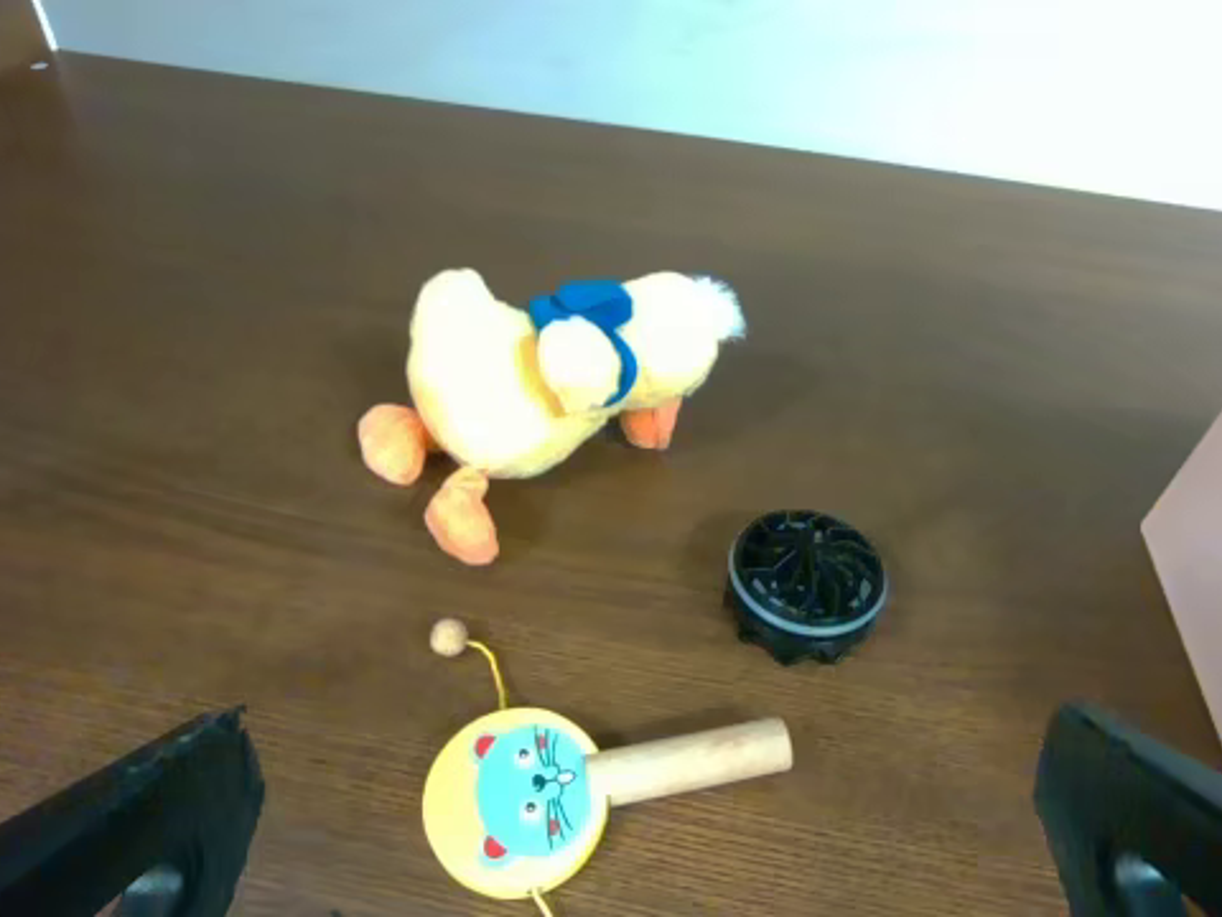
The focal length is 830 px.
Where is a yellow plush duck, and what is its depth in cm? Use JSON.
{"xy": [530, 373], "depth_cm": 28.0}
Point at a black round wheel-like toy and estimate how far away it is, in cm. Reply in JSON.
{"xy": [808, 587], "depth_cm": 26.7}
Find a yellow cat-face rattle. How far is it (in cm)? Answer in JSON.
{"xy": [525, 785], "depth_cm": 22.1}
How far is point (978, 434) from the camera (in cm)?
36.4
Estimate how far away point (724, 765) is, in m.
0.229
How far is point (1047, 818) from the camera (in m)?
0.095
